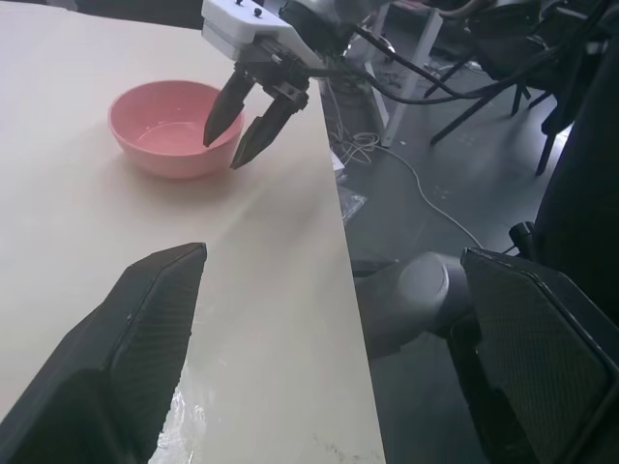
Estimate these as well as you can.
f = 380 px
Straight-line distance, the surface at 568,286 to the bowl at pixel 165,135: 42.4cm.
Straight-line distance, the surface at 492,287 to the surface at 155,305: 7.1cm.
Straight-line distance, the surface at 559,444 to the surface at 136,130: 43.3cm.
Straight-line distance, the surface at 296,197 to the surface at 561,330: 36.3cm.
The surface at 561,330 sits 6.6cm from the camera.
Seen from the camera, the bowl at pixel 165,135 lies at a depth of 42.1cm.
